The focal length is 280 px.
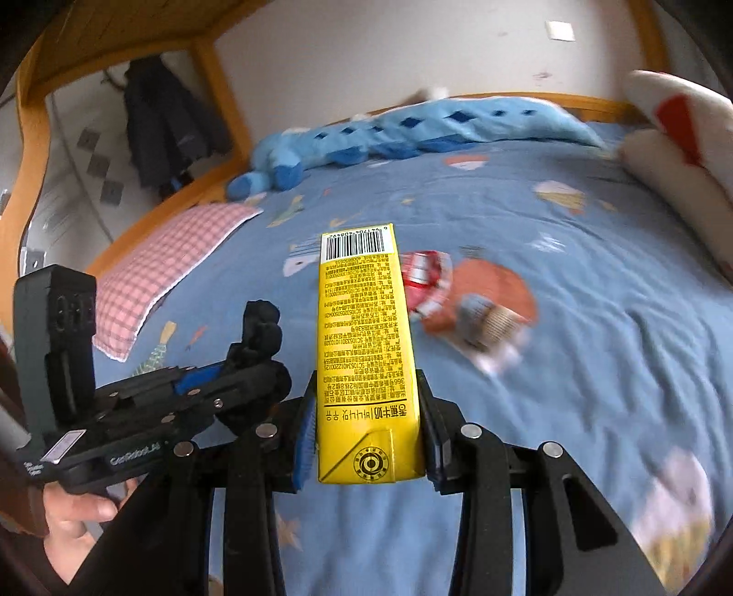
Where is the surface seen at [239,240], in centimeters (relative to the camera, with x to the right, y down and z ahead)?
(-35.7, -19.1, 72.4)

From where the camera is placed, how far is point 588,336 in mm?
211

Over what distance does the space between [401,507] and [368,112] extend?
1.274 m

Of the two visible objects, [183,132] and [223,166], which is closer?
[183,132]

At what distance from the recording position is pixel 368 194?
700 millimetres

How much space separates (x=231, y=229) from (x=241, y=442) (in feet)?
2.755

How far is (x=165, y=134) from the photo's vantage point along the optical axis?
2.618 ft

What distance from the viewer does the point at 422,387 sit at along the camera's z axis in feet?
0.344

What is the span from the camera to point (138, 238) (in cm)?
73.3

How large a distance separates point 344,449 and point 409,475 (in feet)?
0.082

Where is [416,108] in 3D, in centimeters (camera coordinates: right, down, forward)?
(17.6, -69.5, 79.3)

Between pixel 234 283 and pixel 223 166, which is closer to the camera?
pixel 234 283

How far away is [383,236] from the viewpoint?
0.452 ft

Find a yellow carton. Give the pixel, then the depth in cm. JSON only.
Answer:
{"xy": [361, 321], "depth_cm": 11.4}

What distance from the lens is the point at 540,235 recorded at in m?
0.355

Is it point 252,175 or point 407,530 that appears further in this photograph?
point 252,175

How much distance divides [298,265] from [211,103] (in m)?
1.227

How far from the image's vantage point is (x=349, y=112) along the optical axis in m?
1.006
